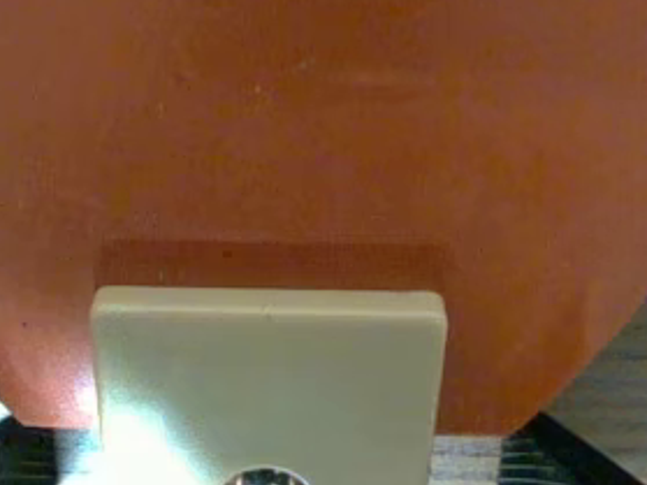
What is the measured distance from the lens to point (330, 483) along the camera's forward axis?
0.249ft

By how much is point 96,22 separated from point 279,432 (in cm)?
4.1

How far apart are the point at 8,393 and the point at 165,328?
2.3 centimetres

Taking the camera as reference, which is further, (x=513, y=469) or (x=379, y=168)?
(x=513, y=469)

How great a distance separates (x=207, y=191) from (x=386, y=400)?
0.025 meters

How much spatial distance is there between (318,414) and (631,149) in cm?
3.7

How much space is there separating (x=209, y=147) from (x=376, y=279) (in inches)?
0.79

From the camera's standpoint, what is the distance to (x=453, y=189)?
0.068 meters

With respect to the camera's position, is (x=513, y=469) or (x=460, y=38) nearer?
(x=460, y=38)

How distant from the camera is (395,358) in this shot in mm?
69

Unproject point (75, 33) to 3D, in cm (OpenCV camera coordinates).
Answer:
(-2.0, -1.7, 5.9)

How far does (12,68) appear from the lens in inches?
2.38

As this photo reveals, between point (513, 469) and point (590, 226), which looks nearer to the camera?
point (590, 226)

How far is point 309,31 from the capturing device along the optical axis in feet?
0.199

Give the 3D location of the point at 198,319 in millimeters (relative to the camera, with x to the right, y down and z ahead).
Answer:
(-11, 7, 66)

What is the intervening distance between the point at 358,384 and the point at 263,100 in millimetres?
27

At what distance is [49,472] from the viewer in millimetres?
97

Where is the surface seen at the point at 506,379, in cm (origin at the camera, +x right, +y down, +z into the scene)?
(1.8, 1.4, 7.9)

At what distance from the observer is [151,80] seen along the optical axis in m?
0.062

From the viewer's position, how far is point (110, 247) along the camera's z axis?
0.068m

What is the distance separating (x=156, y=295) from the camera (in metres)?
0.067
